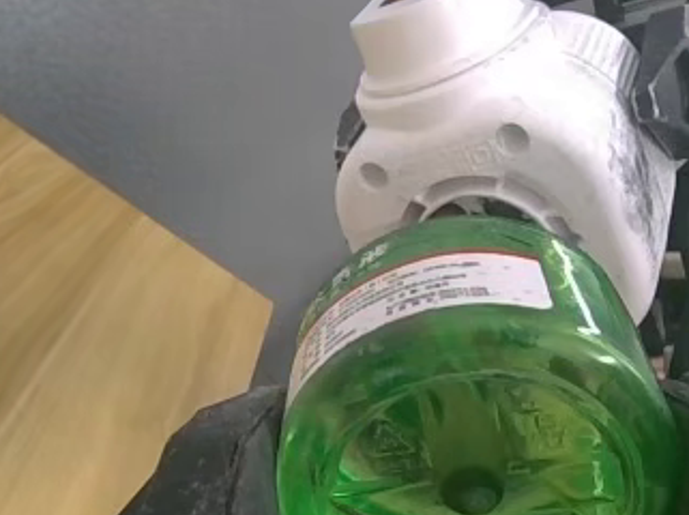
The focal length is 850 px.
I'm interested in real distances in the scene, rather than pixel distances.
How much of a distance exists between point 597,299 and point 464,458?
0.02 metres

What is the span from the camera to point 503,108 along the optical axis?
126 mm

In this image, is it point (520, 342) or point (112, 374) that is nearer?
point (520, 342)

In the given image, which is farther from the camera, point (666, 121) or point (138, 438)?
point (138, 438)

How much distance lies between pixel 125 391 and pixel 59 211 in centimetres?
14.7

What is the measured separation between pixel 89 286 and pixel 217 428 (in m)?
0.41

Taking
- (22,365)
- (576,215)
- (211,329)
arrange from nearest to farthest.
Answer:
(576,215), (22,365), (211,329)

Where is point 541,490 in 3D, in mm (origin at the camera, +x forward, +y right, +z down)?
(90, 22, 25)

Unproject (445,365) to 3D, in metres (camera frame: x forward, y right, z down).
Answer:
(0.084, 0.010, 0.011)

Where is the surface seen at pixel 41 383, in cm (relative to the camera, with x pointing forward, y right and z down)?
(38.7, -13.7, 5.7)

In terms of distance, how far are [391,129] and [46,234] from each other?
15.46 inches

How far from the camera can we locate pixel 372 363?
8.5cm

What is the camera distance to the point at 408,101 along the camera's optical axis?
0.430 feet

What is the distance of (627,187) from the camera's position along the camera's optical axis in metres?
0.13

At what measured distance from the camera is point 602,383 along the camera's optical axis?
81 mm

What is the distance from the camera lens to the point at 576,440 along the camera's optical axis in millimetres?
86

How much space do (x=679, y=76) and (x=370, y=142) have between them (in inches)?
2.47

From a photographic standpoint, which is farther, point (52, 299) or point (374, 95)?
point (52, 299)

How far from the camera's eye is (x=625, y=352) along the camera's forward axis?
0.274ft

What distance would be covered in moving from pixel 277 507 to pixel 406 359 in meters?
0.02

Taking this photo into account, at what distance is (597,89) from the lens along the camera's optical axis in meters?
0.13

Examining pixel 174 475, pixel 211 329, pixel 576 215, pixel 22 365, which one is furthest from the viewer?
pixel 211 329

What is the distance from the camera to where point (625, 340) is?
8.7 cm
